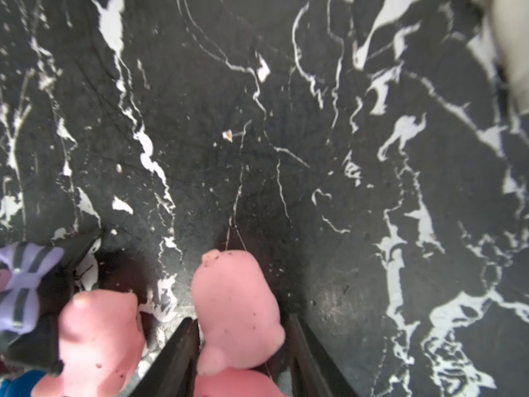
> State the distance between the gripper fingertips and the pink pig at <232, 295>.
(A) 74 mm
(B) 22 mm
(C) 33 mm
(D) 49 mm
B
